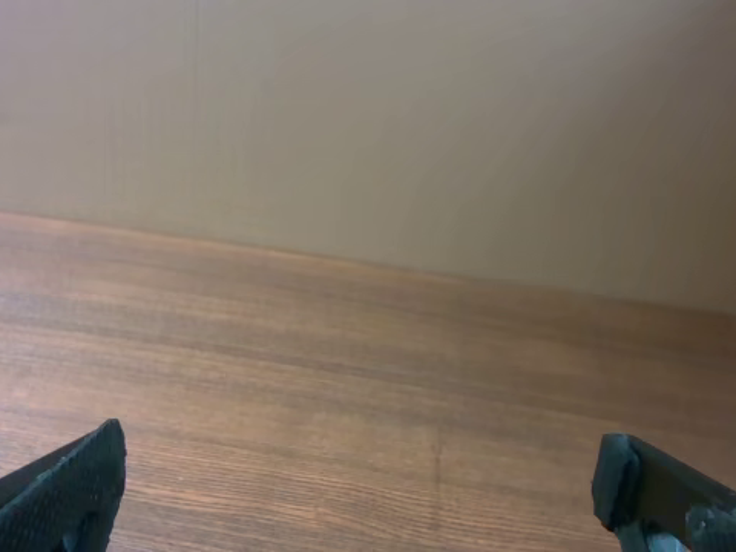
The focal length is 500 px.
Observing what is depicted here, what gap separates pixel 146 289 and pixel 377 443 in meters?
0.295

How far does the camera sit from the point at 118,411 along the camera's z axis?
0.347 meters

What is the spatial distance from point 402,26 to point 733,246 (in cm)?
48.3

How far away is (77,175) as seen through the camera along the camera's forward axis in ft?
1.984

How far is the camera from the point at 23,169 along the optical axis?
60.5cm

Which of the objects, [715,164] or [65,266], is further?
[715,164]

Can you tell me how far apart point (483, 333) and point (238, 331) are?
0.803ft

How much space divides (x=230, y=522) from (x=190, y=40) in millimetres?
486

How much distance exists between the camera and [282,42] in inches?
21.07

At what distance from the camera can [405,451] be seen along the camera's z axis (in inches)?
13.80

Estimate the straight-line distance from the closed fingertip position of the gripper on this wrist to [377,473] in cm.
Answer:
25.4

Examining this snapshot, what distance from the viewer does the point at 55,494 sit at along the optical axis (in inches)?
2.89

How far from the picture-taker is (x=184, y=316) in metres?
0.468

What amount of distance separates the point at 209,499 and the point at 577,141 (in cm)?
51.8

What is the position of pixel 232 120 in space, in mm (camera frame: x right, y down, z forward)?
(-157, -180, 572)

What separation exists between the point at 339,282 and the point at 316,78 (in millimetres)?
229

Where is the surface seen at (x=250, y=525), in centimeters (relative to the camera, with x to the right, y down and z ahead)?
(-6.7, 14.2, 28.3)

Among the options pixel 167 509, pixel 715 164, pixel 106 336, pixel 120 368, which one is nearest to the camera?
pixel 167 509

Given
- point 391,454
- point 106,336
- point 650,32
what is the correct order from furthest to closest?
point 650,32, point 106,336, point 391,454

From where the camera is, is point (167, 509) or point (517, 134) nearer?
point (167, 509)

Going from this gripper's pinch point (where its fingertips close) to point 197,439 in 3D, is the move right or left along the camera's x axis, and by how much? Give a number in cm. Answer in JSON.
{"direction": "left", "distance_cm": 11.5}

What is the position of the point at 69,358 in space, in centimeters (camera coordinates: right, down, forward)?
(-23.6, 6.5, 39.1)

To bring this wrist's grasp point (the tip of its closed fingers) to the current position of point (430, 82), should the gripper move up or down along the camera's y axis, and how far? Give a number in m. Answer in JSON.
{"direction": "up", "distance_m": 0.249}

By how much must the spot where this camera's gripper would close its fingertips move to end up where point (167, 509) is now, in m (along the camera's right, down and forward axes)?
(-0.115, 0.100, 0.189)

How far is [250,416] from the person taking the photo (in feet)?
1.187

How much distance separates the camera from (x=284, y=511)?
29.4 cm

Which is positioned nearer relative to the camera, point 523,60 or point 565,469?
point 565,469
